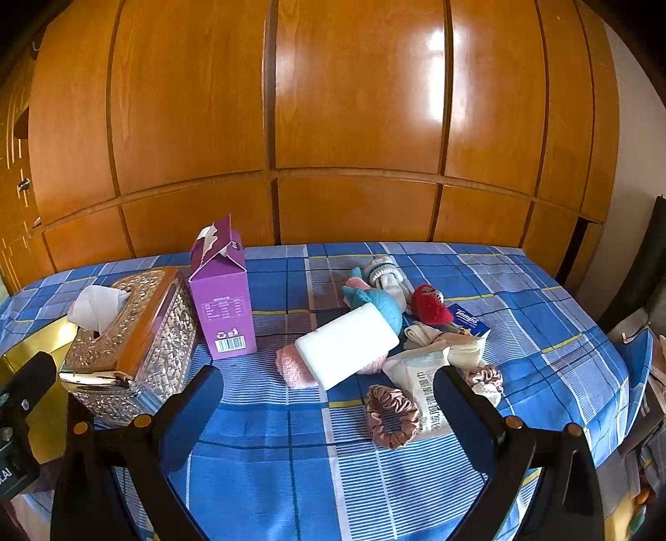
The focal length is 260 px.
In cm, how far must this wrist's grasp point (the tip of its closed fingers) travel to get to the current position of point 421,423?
14.0

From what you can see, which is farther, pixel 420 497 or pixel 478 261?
pixel 478 261

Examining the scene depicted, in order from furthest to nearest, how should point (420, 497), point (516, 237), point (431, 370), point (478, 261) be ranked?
point (516, 237), point (478, 261), point (431, 370), point (420, 497)

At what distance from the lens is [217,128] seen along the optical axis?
1.307 ft

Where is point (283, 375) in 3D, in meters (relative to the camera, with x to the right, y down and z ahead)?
(-0.044, 0.087, 0.248)

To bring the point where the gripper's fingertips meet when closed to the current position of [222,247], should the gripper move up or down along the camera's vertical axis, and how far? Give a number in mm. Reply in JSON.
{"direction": "up", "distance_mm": 76}

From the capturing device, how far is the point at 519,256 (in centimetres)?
56.7

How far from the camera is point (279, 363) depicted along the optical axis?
0.846ft

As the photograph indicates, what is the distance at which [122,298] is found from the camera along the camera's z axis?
0.656 ft

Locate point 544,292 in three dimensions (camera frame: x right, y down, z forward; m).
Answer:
(0.495, 0.004, 0.428)

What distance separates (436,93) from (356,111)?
0.196m

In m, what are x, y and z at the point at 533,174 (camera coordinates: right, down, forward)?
(0.623, -0.349, 0.524)

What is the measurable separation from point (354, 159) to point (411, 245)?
234mm

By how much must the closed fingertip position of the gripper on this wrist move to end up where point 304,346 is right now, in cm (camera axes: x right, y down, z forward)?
(-2.3, 1.7, 11.1)

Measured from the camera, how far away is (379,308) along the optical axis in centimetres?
29.1

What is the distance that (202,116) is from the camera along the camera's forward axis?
14.81 inches

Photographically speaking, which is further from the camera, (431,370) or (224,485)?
(431,370)

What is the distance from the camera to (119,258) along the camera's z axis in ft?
1.665

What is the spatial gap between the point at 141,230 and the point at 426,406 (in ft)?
2.144

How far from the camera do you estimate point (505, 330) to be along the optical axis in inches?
13.21

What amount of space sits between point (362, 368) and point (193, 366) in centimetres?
19.7

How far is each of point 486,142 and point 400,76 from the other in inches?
10.86

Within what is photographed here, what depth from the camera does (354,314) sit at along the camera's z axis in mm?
266

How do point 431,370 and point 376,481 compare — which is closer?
point 376,481

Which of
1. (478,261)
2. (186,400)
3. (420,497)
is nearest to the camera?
(186,400)

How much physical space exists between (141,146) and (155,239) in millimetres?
228

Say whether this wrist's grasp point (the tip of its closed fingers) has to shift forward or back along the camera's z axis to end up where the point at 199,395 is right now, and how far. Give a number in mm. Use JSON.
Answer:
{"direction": "back", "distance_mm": 46}
